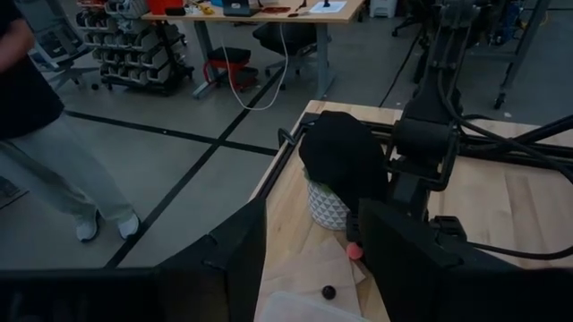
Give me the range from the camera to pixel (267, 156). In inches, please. ~87.2 in
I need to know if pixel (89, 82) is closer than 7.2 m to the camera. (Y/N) Y
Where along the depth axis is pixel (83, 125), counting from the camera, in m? ~2.795 m
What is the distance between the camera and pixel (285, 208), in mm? ~701 mm
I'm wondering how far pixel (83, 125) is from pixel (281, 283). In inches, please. ~120.4 in
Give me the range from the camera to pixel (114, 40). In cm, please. ~294.1 cm
